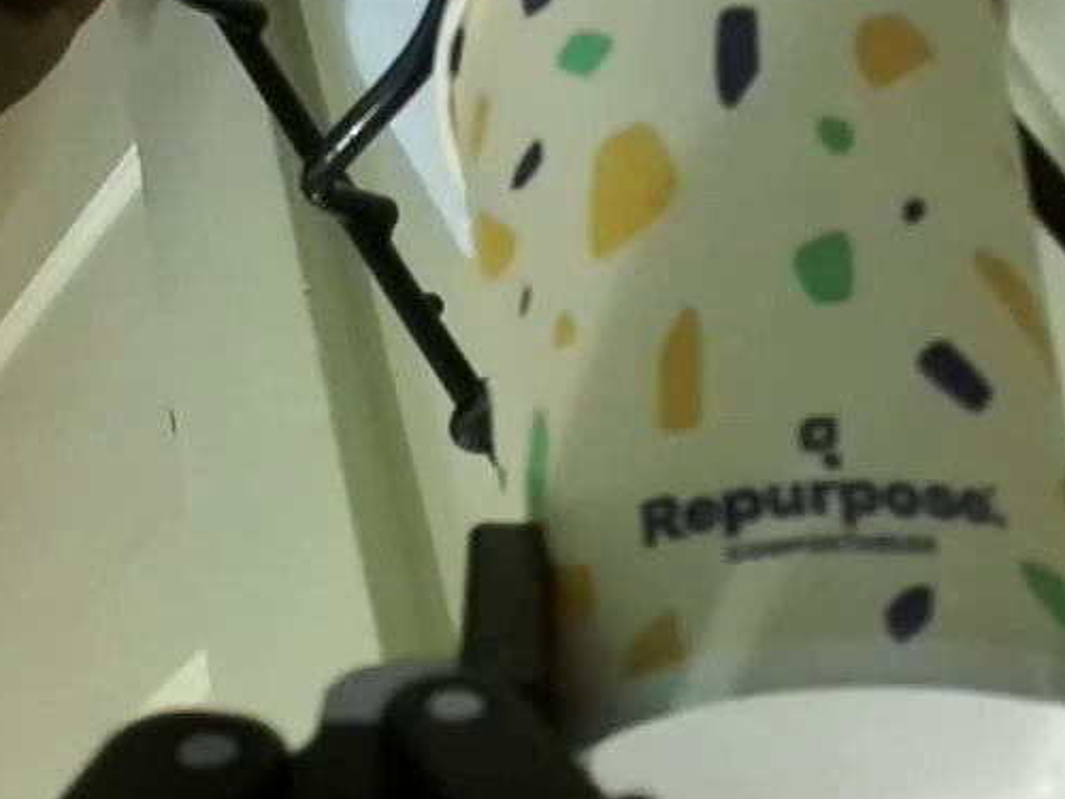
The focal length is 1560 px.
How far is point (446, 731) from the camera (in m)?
0.119
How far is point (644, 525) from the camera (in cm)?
14.7
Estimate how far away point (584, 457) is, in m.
0.155
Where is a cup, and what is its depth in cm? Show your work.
Position in the image: (729, 139)
Opposite edges: (492, 394), (1041, 311)
Size in the image = √((1041 - 492)² + (394 - 311)²) = 555 px
Physical size ≈ 5.8 cm
Distance from the camera = focal length · physical size / size in the image = 1560 · 5.8 / 555 = 16.3 cm
